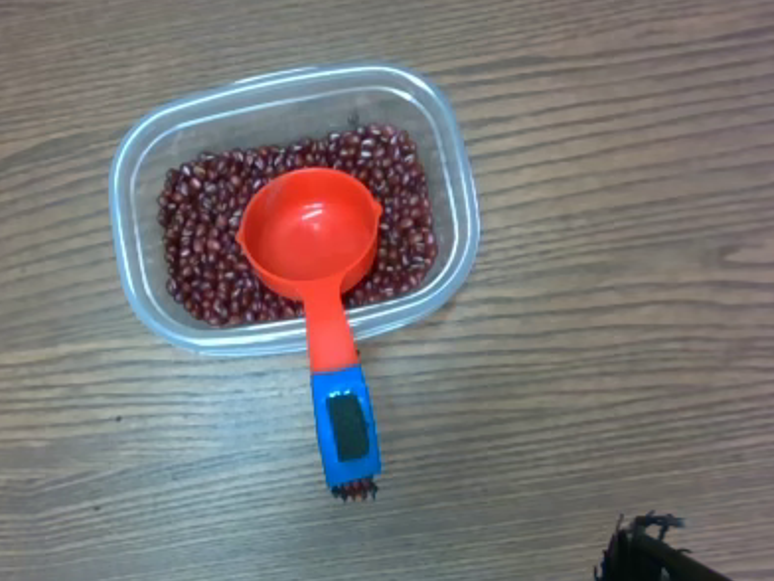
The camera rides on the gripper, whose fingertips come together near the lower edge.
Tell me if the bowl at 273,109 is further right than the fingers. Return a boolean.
false
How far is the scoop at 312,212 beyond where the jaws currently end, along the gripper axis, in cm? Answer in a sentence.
For the fingertips to be even with the scoop at 312,212, the arm must advance 24.3 cm.
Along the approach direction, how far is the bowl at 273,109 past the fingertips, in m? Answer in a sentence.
Measured along the approach axis, the fingertips are short of the bowl at 273,109 by 0.236 m.
